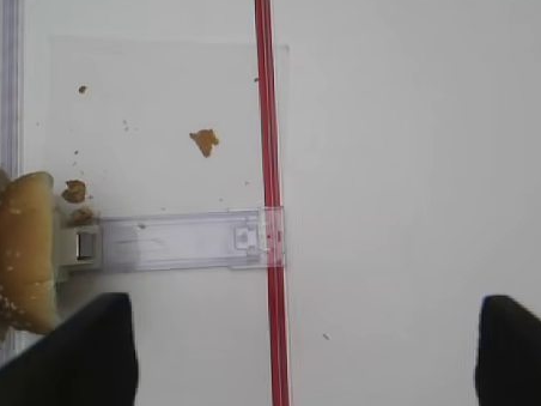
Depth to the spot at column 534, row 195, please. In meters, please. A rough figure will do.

~0.38 meters.

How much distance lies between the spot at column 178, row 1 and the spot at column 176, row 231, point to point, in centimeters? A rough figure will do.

~15 centimeters.

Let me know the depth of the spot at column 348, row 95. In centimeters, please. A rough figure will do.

~38 centimeters.

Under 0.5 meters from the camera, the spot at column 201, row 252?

Yes.

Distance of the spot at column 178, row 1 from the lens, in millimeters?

~389 millimeters.

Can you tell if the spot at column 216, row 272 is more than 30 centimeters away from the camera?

Yes.

